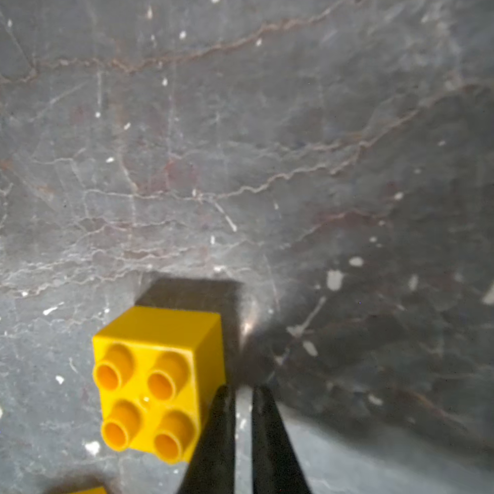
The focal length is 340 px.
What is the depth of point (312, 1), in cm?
8.1
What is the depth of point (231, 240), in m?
0.098
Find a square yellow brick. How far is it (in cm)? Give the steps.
Pixel: (158, 351)
Endpoints: (98, 386), (224, 382)
Span in the image = sqrt((224 - 98)^2 + (386 - 382)^2) = 126 px
True span: about 3.5 cm
Distance = focal length * true span / span in the image = 340 * 3.5 / 126 = 9.4 cm
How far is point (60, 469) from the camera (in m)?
0.137
